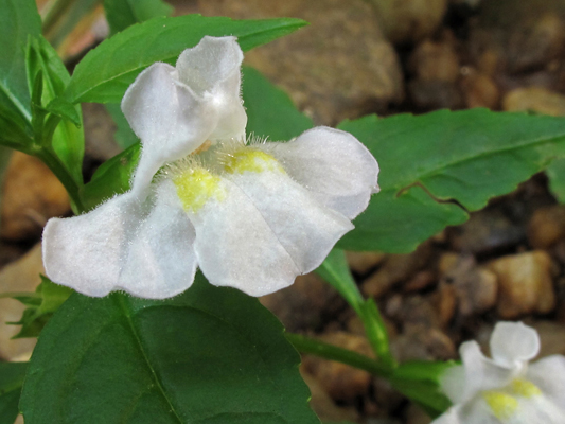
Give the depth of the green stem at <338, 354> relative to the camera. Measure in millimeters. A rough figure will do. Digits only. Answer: 91
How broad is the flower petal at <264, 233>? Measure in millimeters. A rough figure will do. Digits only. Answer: 10
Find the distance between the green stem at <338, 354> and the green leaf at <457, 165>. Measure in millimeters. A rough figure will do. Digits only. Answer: 21
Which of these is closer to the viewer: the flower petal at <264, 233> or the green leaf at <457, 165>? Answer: flower petal
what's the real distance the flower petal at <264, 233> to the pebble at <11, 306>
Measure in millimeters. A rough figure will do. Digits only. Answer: 61
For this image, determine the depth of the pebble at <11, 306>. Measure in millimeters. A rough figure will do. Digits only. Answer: 116
